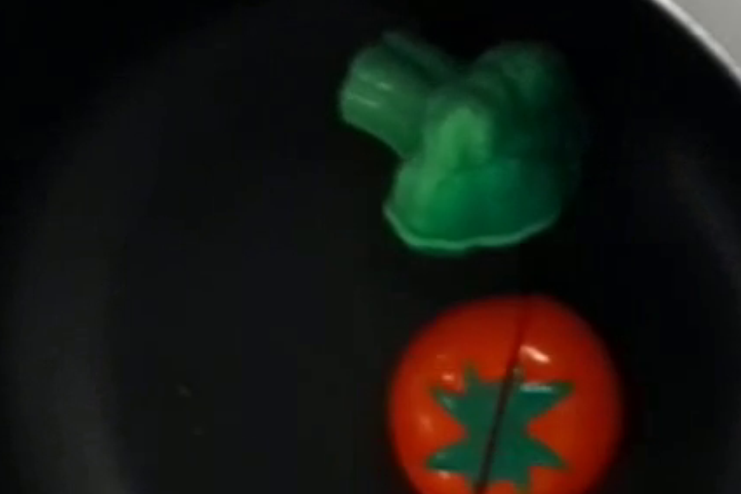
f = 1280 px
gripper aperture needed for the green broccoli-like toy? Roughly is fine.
roughly 48 millimeters
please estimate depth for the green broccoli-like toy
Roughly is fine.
roughly 287 millimeters
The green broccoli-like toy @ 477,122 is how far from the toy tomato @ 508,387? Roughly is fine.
roughly 62 millimeters
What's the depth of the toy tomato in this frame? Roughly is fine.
roughly 304 millimeters
